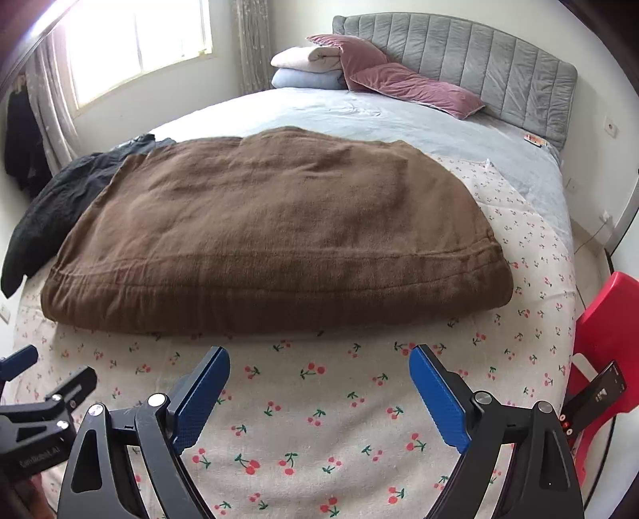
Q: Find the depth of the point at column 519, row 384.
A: 6.2 inches
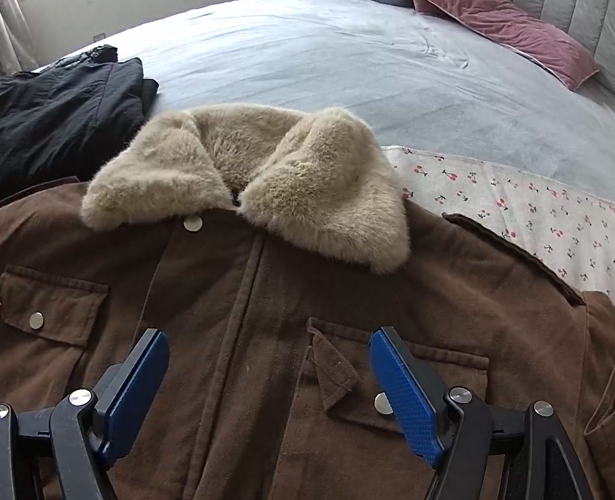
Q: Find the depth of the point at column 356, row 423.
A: 5.9 inches
